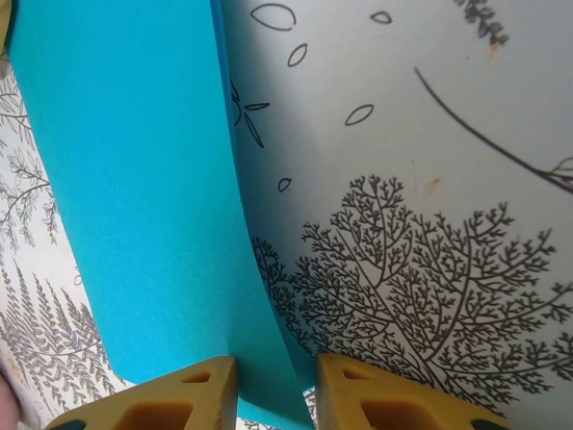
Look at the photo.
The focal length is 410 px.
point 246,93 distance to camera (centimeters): 8.2
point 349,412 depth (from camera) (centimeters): 6.6
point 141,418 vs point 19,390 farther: point 19,390
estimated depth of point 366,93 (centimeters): 6.8
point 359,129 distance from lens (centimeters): 7.1
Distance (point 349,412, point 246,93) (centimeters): 6.1
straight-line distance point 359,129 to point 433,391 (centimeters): 4.8
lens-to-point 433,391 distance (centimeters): 7.3
